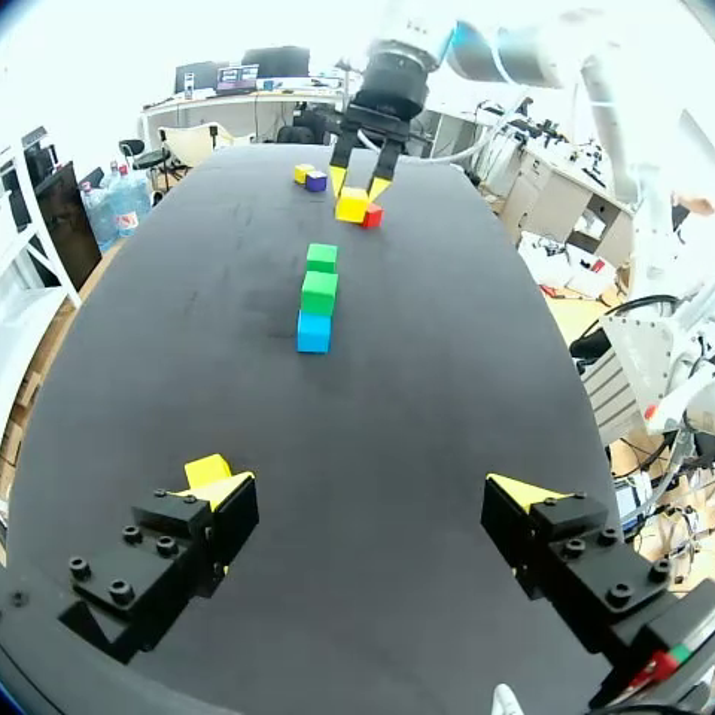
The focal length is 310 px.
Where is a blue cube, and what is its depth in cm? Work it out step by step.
Position in the image: (313, 338)
Edge pixels: (312, 351), (314, 314)
Size in pixels = sqrt((314 - 312)^2 + (351 - 314)^2) = 37 px
Physical size ≈ 3.6 cm
Distance = focal length * physical size / size in pixels = 310 * 3.6 / 37 = 30.2 cm
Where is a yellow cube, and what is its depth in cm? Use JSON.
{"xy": [352, 201], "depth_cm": 31.3}
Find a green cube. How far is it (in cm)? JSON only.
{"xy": [319, 286], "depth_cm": 28.0}
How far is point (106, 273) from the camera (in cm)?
32.7
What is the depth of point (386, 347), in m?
0.328
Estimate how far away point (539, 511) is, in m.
0.064
